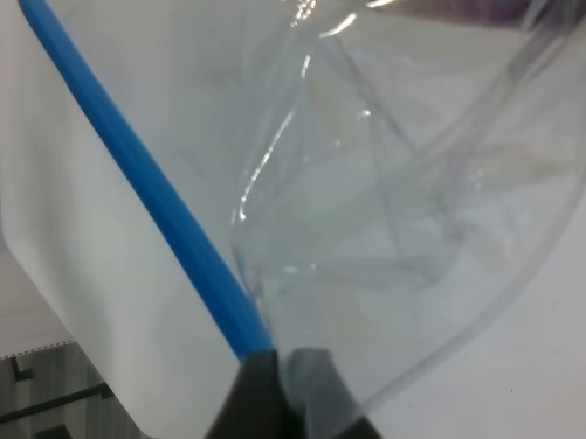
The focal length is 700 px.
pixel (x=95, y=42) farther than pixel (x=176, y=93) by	8cm
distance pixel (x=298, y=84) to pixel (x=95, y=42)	24cm
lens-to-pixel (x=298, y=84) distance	36cm
